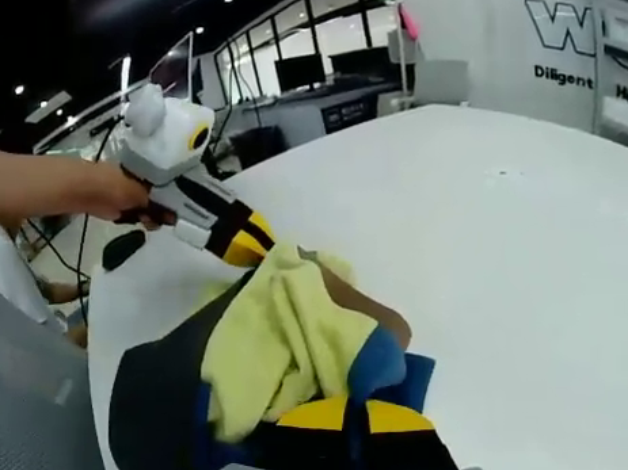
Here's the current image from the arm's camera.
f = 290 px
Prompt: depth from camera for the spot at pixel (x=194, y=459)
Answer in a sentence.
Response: Measured from the camera, the spot at pixel (x=194, y=459) is 9.5 centimetres away.

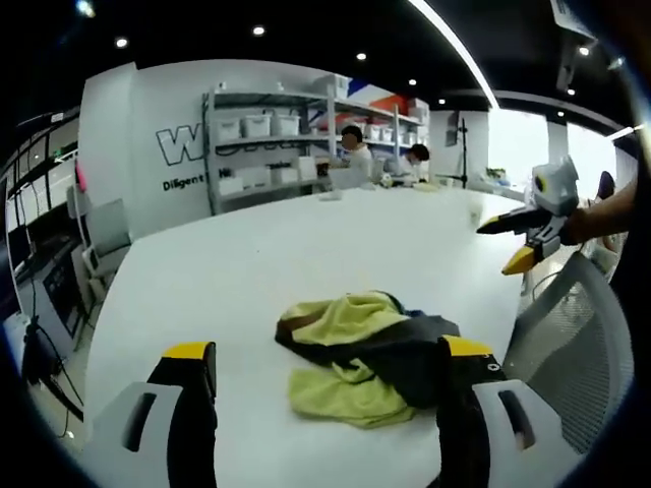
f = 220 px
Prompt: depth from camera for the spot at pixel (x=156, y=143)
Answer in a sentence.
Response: Measured from the camera, the spot at pixel (x=156, y=143) is 169.7 centimetres away.

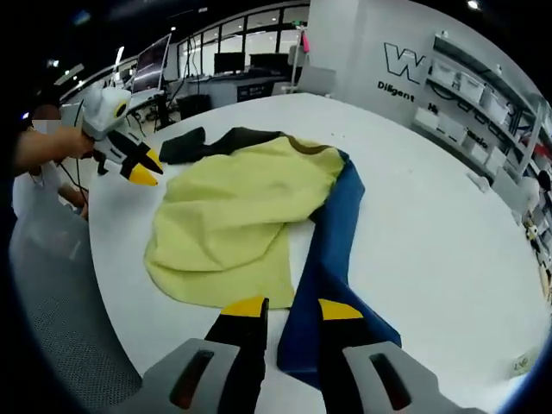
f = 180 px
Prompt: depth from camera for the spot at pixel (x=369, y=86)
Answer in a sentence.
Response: Measured from the camera, the spot at pixel (x=369, y=86) is 183.6 centimetres away.

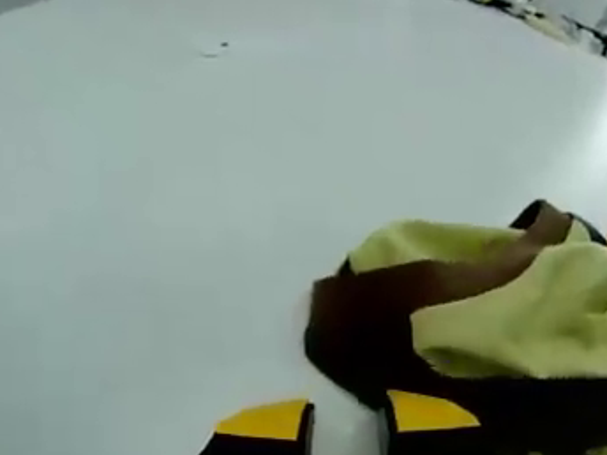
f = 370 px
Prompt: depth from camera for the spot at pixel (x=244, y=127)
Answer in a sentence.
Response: Measured from the camera, the spot at pixel (x=244, y=127) is 24.7 centimetres away.

